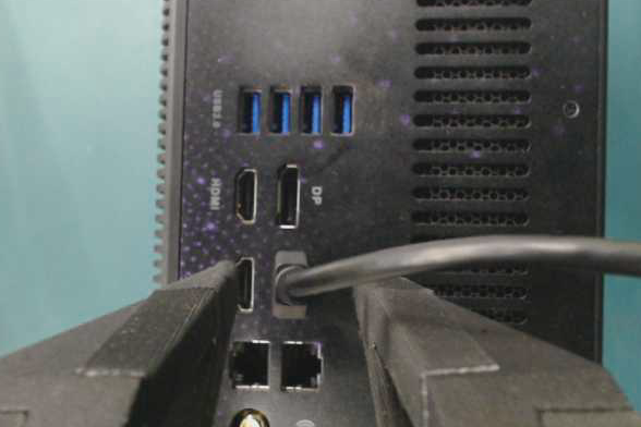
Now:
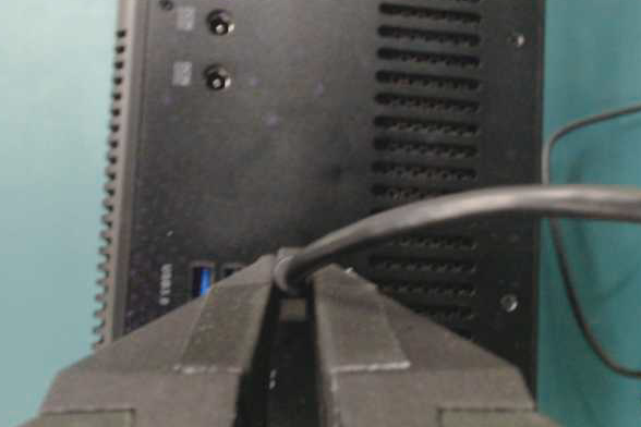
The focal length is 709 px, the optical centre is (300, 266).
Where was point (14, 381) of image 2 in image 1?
[148, 285]
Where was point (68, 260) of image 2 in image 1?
hidden
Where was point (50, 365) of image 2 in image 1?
hidden
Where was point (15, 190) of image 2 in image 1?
[143, 110]
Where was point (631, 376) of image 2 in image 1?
out of view
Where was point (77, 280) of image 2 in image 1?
hidden
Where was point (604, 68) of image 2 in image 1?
out of view
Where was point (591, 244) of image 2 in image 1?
out of view
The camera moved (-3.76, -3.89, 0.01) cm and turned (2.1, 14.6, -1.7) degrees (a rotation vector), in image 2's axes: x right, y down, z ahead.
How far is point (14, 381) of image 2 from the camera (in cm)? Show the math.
In image 1: (148, 285)
Lens distortion: small
Without the rotation = (148, 285) rotated by (-2.1, -14.6, 1.7) degrees = (-58, 306)
Shift in y = 306 - 381 = -75 px
Pixels from centre = 306 - 266 = 40 px
Depth = (focal length × move down - pixels from centre × move ahead) / shift = (709 × (-3.89) - 40 × 0.01) / (-75) = (-2758.01 - 0.4) / (-75) = -2758.41 / (-75) = 36.8 cm
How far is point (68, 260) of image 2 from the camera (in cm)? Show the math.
In image 1: hidden, so can't triangulate
Estimated depth ≈ 37.4 cm
